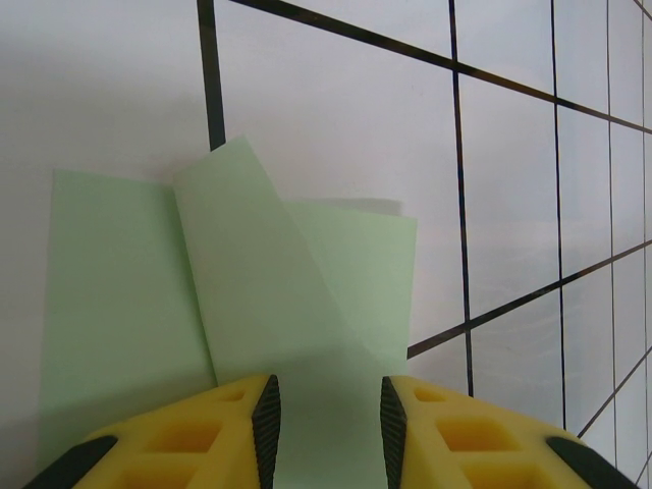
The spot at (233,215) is 0 cm above the table.
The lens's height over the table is 8 cm.
